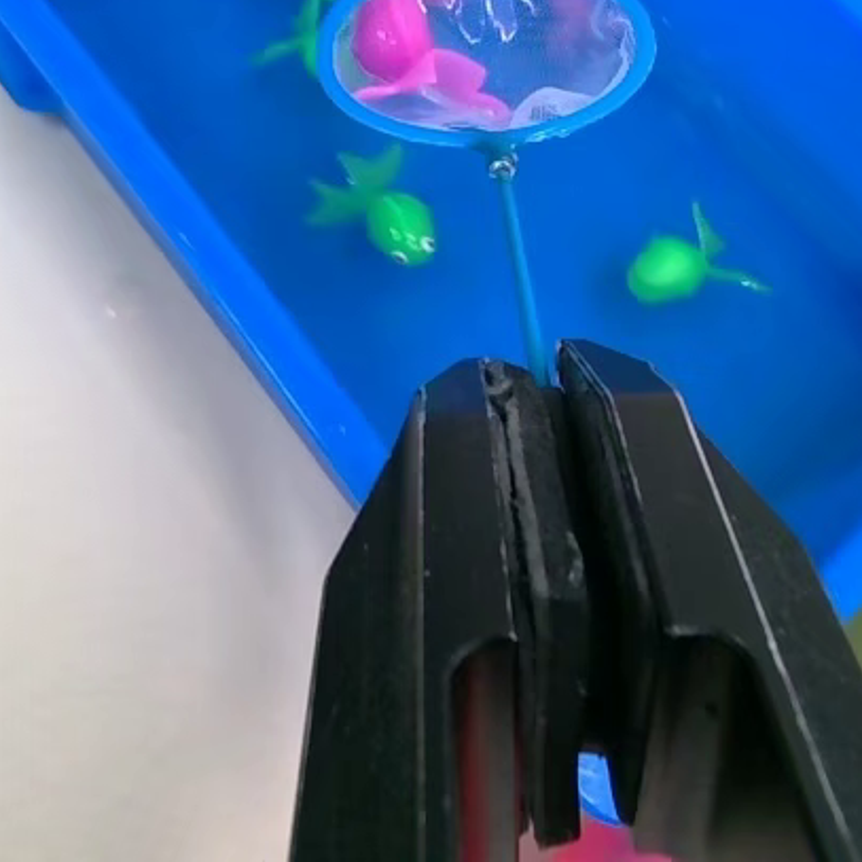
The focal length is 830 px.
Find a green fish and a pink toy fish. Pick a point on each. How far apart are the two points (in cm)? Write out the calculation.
Green fish: pixel (399, 225), depth: about 23.3 cm
Pink toy fish: pixel (394, 47), depth: about 19.1 cm
Gap in the image plane: about 3.5 cm
Depth gap = 23.3 - 19.1 = 4.2 cm
Straight-line distance = sqrt(gap in the image plane^2 + depth gap^2) = sqrt(3.5^2 + 4.2^2) = 5.5 cm
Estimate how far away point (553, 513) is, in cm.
6.6
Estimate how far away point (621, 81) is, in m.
0.185
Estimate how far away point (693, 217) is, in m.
0.270
